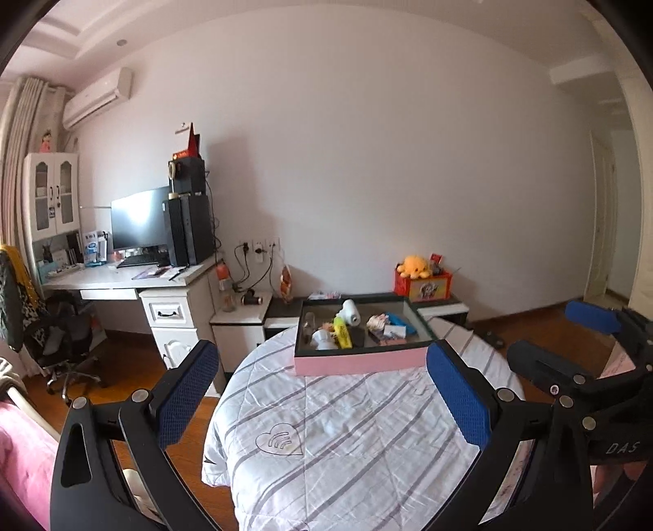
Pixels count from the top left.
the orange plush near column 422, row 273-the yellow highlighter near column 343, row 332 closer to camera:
yellow highlighter
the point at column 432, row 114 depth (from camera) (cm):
132.5
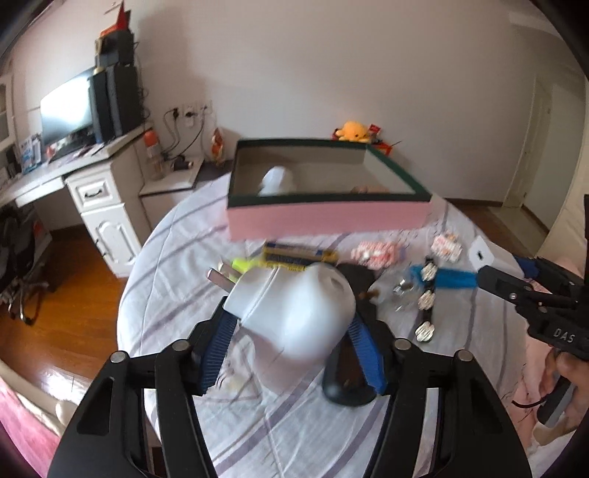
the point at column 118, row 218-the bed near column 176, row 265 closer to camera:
bed near column 176, row 265
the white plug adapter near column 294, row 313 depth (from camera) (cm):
8.3
